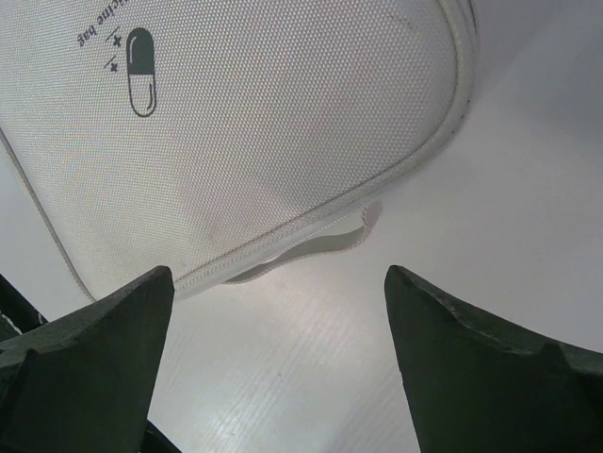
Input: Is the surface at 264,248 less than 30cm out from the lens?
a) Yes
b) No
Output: a
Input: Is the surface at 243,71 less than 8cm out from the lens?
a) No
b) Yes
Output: a
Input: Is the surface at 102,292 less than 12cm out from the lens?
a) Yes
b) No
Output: b
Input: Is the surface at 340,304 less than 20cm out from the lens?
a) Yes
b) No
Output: b
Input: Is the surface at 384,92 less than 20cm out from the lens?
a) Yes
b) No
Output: a
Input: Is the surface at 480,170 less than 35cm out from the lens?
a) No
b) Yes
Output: b
